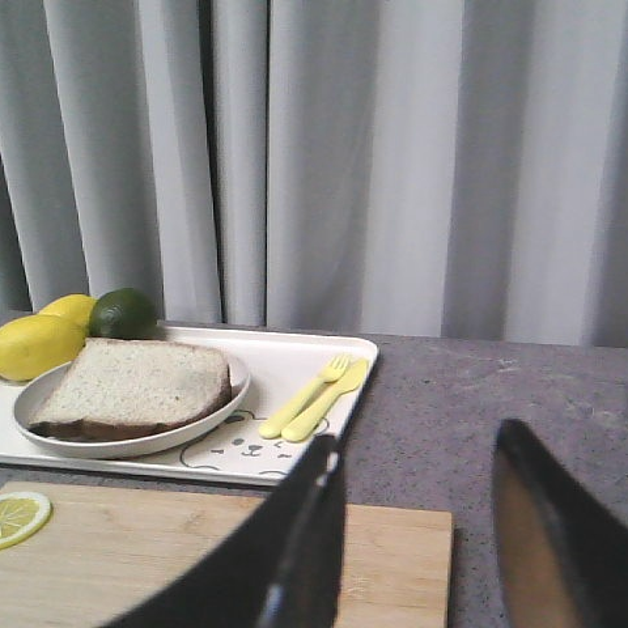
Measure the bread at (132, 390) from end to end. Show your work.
Actual span ≈ 14.2 cm
Edges: (57, 387), (231, 395)
Apparent span = √((231 - 57)² + (395 - 387)²) = 174 px
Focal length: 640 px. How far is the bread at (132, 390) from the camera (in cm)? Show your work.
Depth = focal length · actual span / apparent span = 640 · 14.2 / 174 = 52.2 cm
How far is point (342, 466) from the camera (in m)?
0.098
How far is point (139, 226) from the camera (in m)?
0.821
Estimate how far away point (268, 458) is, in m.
0.530
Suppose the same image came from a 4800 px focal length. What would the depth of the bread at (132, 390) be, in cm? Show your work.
Depth = focal length · actual span / apparent span = 4800 · 14.2 / 174 = 391.7 cm
